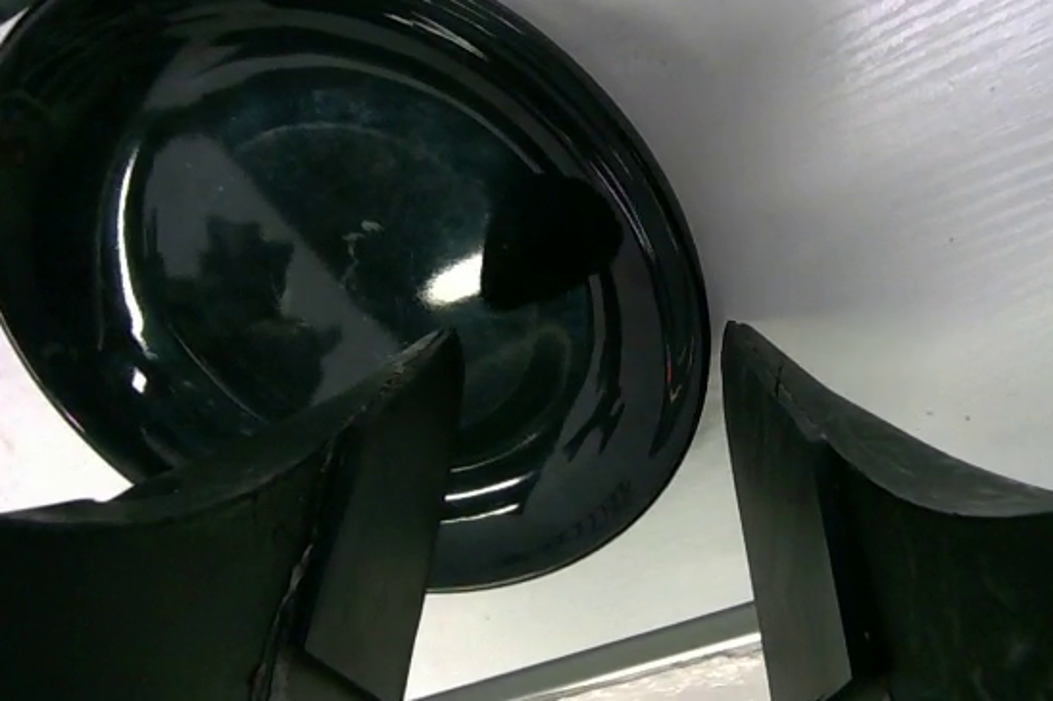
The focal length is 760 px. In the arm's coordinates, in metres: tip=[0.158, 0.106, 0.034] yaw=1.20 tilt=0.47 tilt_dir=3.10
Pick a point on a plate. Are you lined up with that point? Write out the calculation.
Plate: at (293, 156)
Going straight down, the gripper lands at: (597, 333)
Gap right in the image ≈ -0.059 m
Gap up in the image ≈ 0.036 m
Image right, in the arm's axes = (cos(yaw), sin(yaw)) = (cos(1.20), sin(1.20)) = (0.362, 0.932)
Image up, in the arm's axes = (-sin(yaw), cos(yaw)) = (-0.932, 0.362)
Move = gap right × image right + gap up × image up = -0.059 × (0.362, 0.932) + 0.036 × (-0.932, 0.362) = (-0.055, -0.042) m
Target = tip + move = (0.158, 0.106) + (-0.055, -0.042) = (0.103, 0.064) m
Distance to move = √((-0.055)² + (-0.042)²) = 0.069 m
Lined up (within 0.02 m)? 0.069 ≥ 0.02, so no
